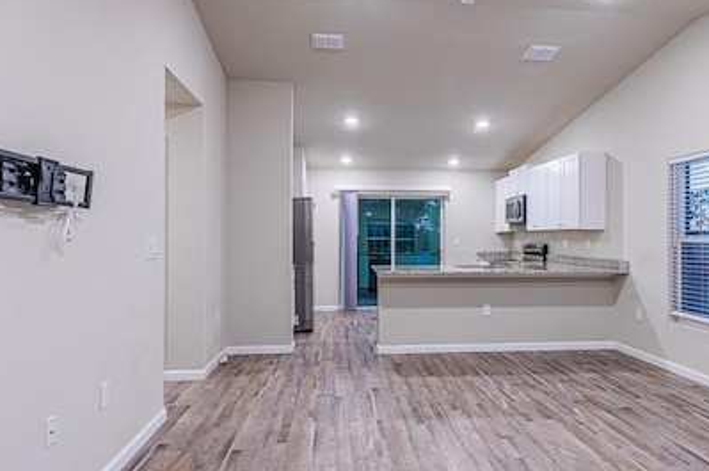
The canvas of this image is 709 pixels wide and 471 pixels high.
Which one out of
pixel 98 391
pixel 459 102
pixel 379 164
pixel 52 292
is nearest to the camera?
pixel 52 292

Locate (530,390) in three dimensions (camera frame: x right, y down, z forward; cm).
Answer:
(137, 119, 398)

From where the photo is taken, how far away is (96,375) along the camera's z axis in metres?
2.52

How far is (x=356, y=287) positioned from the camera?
8517 millimetres

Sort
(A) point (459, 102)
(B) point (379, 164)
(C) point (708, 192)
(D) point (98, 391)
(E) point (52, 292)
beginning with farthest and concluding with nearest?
(B) point (379, 164)
(A) point (459, 102)
(C) point (708, 192)
(D) point (98, 391)
(E) point (52, 292)

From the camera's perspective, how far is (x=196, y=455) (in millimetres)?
2929

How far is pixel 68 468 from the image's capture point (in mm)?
2273

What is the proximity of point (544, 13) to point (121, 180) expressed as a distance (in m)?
3.27

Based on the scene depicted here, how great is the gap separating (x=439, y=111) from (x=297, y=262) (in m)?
2.45

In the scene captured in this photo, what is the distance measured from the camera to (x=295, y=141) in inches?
280

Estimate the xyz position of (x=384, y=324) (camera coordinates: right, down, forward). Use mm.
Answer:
(316, 889, 5271)

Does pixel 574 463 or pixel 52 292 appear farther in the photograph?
pixel 574 463

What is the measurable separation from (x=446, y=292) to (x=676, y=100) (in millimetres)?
2697

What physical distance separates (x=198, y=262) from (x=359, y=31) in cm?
227

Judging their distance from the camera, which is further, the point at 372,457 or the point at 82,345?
the point at 372,457

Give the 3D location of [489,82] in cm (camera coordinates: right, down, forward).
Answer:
(138, -155, 520)

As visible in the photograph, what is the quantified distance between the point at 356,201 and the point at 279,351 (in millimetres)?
3648

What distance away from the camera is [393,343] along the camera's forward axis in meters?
5.27

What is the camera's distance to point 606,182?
5.35 m

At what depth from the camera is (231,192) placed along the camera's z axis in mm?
5209

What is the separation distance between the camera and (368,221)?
8.70 meters

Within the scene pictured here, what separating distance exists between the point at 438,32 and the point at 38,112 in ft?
10.5

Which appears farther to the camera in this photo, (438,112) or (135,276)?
(438,112)
